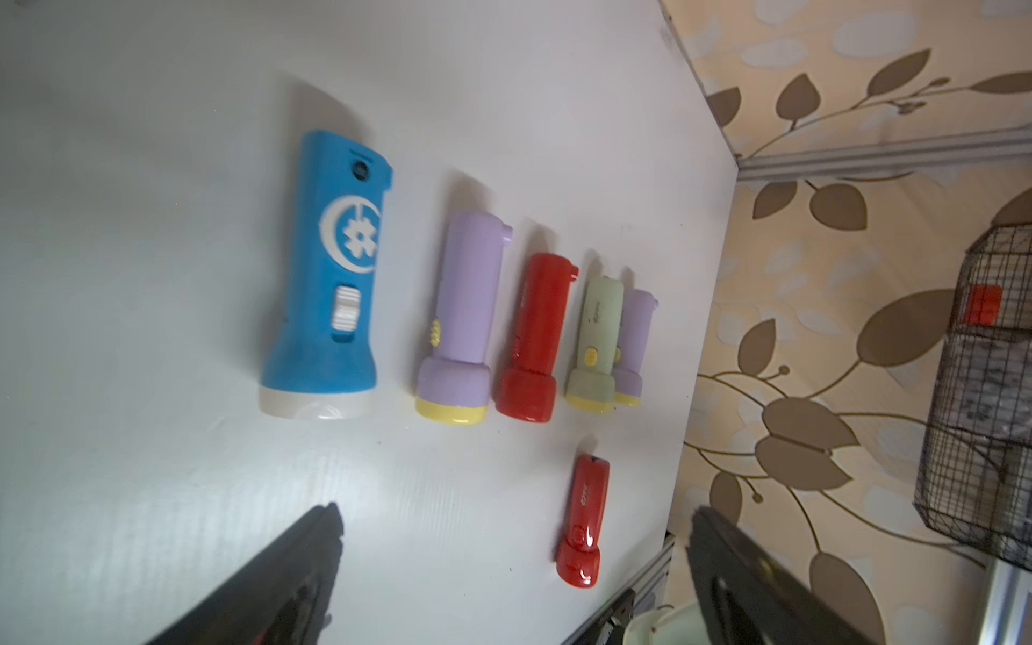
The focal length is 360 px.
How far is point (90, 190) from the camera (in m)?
0.13
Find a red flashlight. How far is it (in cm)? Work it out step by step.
Pixel: (524, 399)
Endpoints: (520, 419), (560, 256)
Size in pixels = √((560 − 520)² + (419 − 256)²) = 168 px
Physical size ≈ 11.9 cm
Distance from the camera = focal length × physical size / size in pixels = 360 × 11.9 / 168 = 25.5 cm
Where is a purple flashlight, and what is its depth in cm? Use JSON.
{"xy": [453, 386], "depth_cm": 21.1}
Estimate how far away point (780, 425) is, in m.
0.67
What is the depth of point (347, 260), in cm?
15.9
